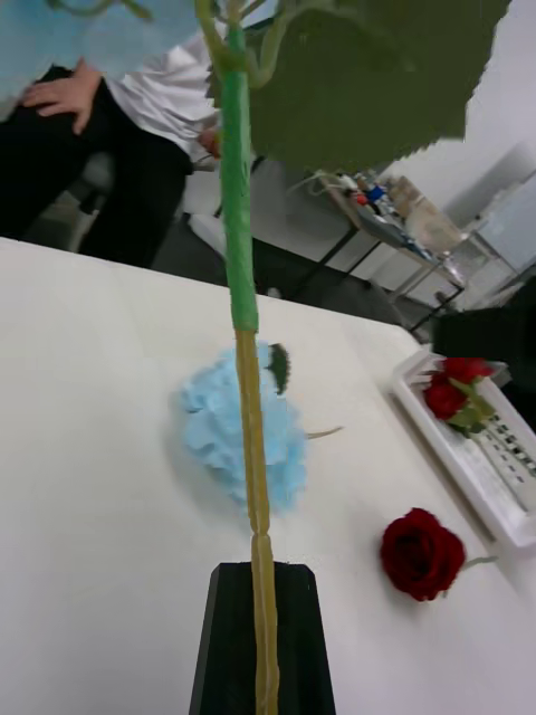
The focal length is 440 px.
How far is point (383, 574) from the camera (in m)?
0.48
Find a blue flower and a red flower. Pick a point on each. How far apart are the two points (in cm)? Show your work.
Blue flower: at (214, 426), depth ≈ 39.9 cm
Red flower: at (418, 554), depth ≈ 47.2 cm
Offset in the image plane ≈ 26.0 cm
Depth offset = 47.2 − 39.9 = 7.3 cm
Total distance = √(offset in the image plane² + depth offset²) = √(26.0² + 7.3²) = 27.0 cm
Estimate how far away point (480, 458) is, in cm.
89.4
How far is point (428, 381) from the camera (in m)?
0.91
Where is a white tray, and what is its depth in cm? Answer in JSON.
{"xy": [503, 525], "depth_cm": 68.0}
